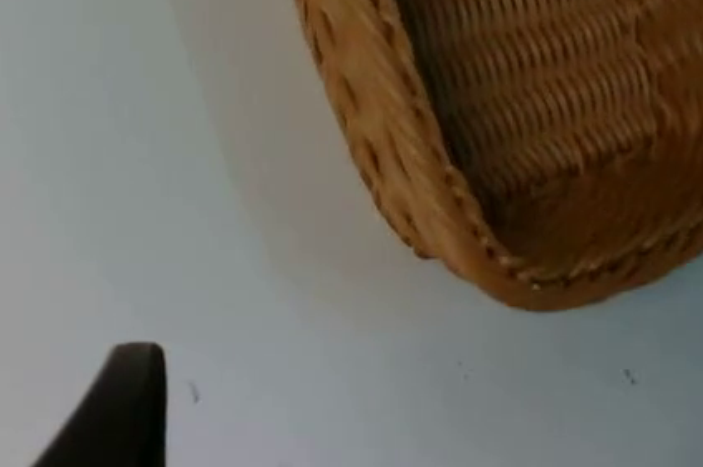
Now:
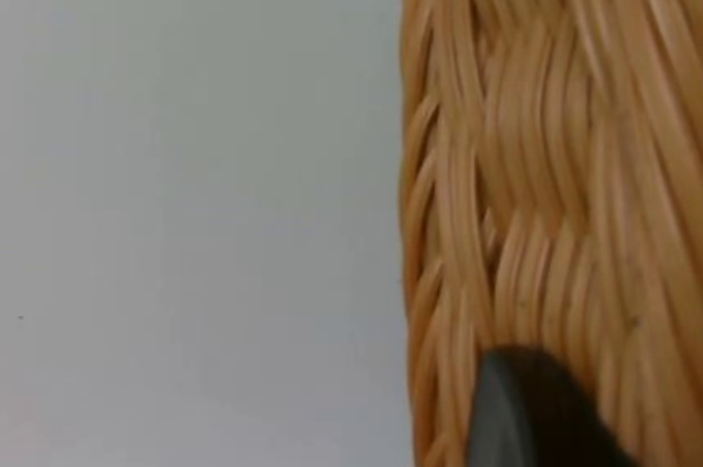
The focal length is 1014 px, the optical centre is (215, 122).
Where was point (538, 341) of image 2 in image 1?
moved
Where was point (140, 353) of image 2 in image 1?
out of view
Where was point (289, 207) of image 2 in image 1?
out of view
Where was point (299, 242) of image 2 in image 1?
out of view
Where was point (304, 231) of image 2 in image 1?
out of view
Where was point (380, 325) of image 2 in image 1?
out of view
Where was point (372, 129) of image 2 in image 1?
out of view
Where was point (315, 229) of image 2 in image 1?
out of view
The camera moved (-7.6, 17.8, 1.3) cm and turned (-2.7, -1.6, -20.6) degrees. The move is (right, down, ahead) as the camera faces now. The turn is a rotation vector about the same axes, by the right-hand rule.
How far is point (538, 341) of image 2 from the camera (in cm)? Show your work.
In image 1: it moved, so can't triangulate
Estimated depth ≈ 11.9 cm
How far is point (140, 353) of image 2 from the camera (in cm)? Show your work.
In image 1: out of view, so can't triangulate
Estimated depth ≈ 25.3 cm
